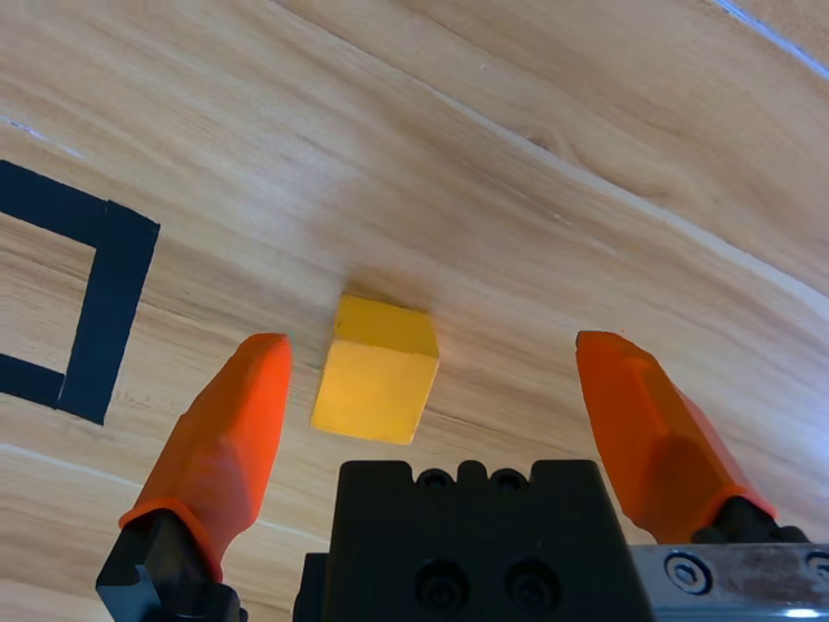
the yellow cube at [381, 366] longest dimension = 2 in.
